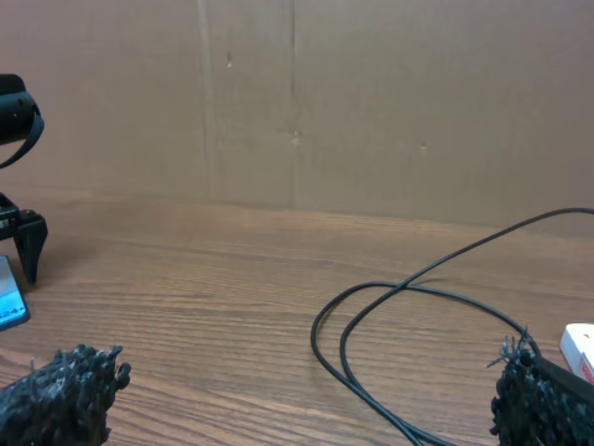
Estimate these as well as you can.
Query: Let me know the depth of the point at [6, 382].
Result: It's 34.2 cm away.
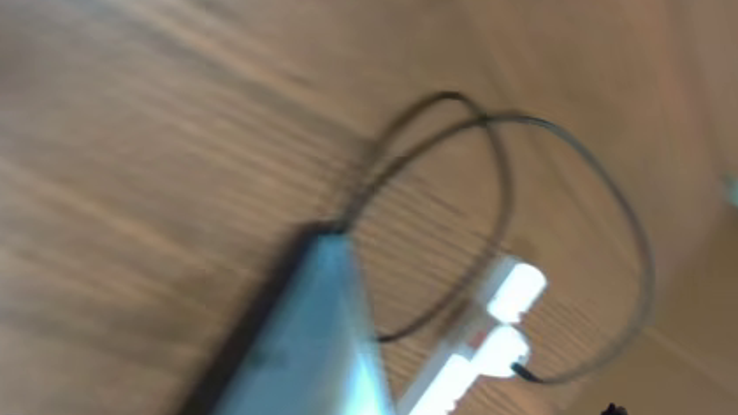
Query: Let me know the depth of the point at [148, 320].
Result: It's 34.2 cm away.
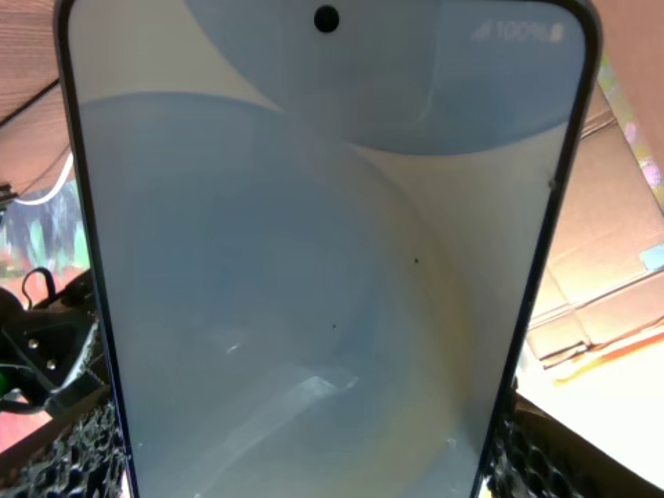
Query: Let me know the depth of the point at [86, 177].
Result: It's 7.2 cm away.
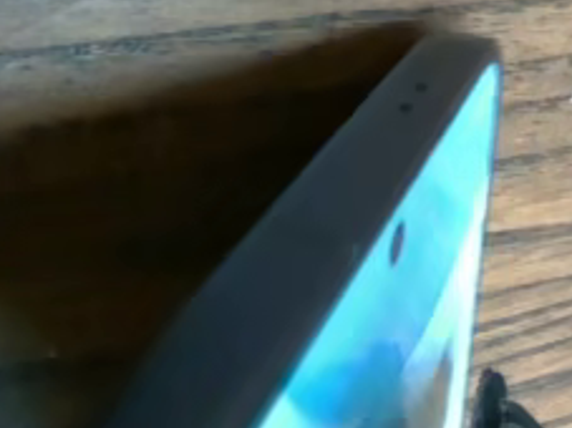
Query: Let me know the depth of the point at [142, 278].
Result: It's 9.2 cm away.
